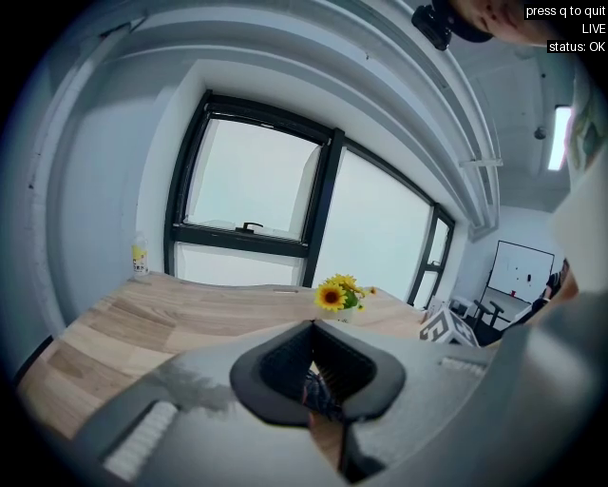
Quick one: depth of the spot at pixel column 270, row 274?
953 millimeters

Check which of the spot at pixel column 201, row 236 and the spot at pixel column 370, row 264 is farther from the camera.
The spot at pixel column 370, row 264

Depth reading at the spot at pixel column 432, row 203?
1454 millimeters

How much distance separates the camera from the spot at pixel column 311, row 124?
796 millimeters

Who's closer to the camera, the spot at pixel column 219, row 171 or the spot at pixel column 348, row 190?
The spot at pixel column 219, row 171

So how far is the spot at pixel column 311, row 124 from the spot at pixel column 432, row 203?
1744 millimeters

